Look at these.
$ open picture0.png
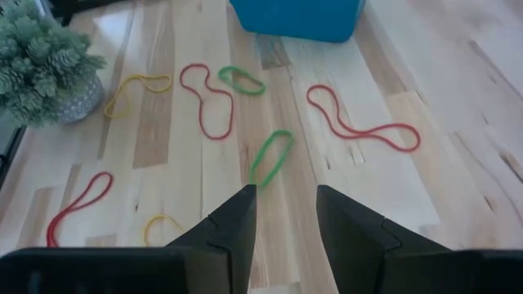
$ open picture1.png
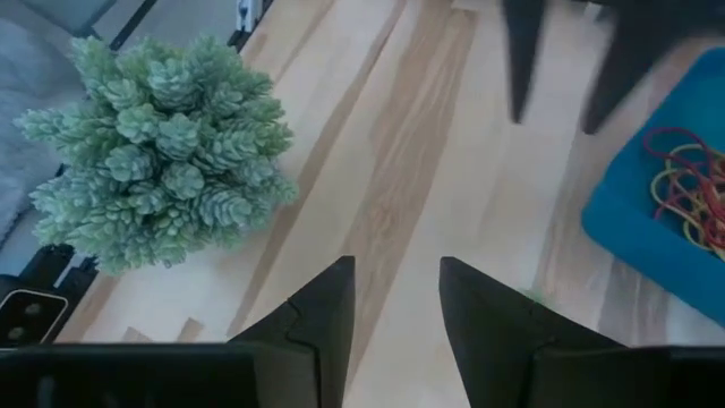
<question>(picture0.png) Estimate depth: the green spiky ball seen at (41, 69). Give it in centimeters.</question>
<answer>Approx. 28.8 cm</answer>
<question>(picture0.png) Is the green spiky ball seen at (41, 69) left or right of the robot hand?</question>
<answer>Left</answer>
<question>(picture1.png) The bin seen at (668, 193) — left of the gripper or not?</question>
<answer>Nope</answer>
